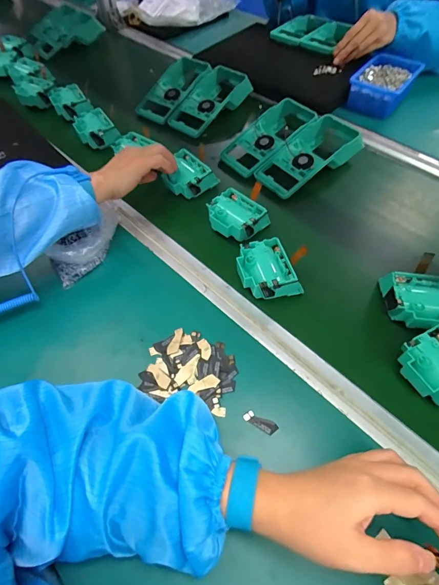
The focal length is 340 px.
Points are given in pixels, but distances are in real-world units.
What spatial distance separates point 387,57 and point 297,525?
890 mm

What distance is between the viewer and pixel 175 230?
1.848ft

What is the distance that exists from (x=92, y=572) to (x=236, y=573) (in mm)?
132

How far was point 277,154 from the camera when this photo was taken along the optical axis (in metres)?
0.618

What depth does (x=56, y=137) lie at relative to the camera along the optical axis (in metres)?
0.703

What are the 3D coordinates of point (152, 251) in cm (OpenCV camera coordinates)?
(-10.1, -5.9, 50.2)

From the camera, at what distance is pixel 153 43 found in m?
0.931

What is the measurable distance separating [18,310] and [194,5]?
107.2 centimetres

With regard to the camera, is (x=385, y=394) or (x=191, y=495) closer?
(x=191, y=495)

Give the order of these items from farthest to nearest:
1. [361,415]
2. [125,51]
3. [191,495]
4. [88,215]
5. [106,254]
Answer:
[125,51] → [106,254] → [88,215] → [361,415] → [191,495]

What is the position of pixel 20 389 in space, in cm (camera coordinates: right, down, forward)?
(-18.7, 9.2, 30.7)

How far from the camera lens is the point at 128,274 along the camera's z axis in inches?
19.09

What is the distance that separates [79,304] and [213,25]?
3.277 ft

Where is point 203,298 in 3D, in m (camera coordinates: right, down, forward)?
(-0.023, 0.009, 0.459)

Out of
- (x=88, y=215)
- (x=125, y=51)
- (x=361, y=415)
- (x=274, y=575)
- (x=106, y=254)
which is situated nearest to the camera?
(x=274, y=575)

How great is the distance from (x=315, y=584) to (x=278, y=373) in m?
0.192

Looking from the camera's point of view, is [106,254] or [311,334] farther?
[106,254]

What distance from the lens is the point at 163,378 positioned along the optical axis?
1.284ft

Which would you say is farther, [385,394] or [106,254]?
[106,254]

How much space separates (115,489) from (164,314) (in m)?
0.220

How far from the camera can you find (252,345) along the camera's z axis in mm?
423

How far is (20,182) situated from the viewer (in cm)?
40.3

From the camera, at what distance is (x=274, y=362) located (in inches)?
16.22
